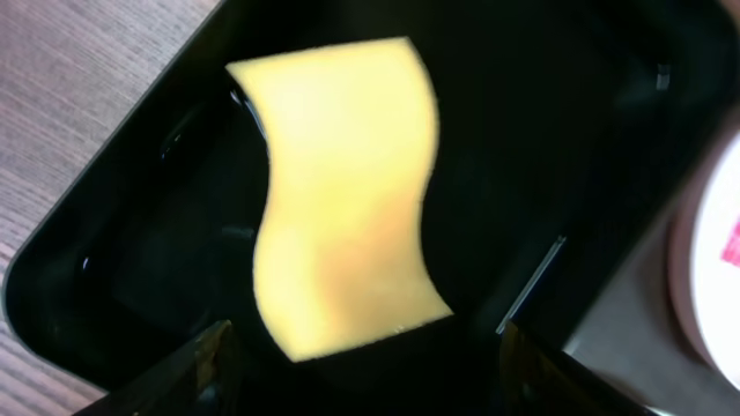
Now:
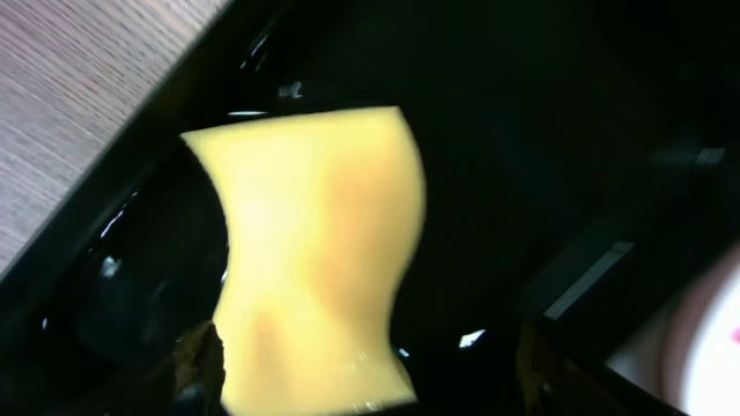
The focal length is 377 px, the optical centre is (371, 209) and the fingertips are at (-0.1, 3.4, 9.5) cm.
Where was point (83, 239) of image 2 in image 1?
[131, 181]
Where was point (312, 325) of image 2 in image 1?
[351, 243]
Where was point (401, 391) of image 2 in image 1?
[439, 307]
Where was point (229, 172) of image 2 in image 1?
[269, 98]
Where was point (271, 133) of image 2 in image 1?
[303, 62]
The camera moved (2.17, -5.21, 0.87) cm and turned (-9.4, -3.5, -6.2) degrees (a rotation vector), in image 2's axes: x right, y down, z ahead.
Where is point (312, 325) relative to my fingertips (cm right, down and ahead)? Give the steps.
Same point in image 1: (351, 243)
Lens distortion: small
Corrected for the turn = (351, 243) rotated by (9.4, 3.5, 6.2) degrees = (374, 180)
Parallax in y = 180 − 325 = -145 px
Pixels from centre = 180 − 209 = -29 px
Depth = (focal length × move down − pixels from centre × move ahead) ÷ parallax = (377 × (-5.21) − (-29) × 0.87) ÷ (-145) = (-1964.17 − (-25.23)) ÷ (-145) = -1938.94 ÷ (-145) = 13.4 cm
Right of the camera = (x − centre x) × depth ÷ focal length = (312 − 371) × 13.4 ÷ 377 = -2.1 cm
Down from the camera = (y − centre y) × depth ÷ focal length = (325 − 209) × 13.4 ÷ 377 = 4.1 cm
From the fingertips = (right, down, depth) − fingertips = (-2.1, 4.1, 13.4) − (-0.1, 3.4, 9.5) = (-2.0, 0.7, 3.9) cm
Would closing now pinch that exact spot? no
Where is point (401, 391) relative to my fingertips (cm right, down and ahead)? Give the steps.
Same point in image 1: (439, 307)
Lens distortion: small
Corrected for the turn = (439, 307) rotated by (9.4, 3.5, 6.2) degrees = (453, 252)
Parallax in y = 252 − 391 = -139 px
Pixels from centre = 252 − 209 = 43 px
Depth = (focal length × move down − pixels from centre × move ahead) ÷ parallax = (377 × (-5.21) − 43 × 0.87) ÷ (-139) = (-1964.17 − 37.41) ÷ (-139) = -2001.58 ÷ (-139) = 14.4 cm
Right of the camera = (x − centre x) × depth ÷ focal length = (401 − 371) × 14.4 ÷ 377 = 1.1 cm
Down from the camera = (y − centre y) × depth ÷ focal length = (391 − 209) × 14.4 ÷ 377 = 7.0 cm
From the fingertips = (right, down, depth) − fingertips = (1.1, 7.0, 14.4) − (-0.1, 3.4, 9.5) = (1.2, 3.6, 4.9) cm
Would closing now pinch that exact spot? no
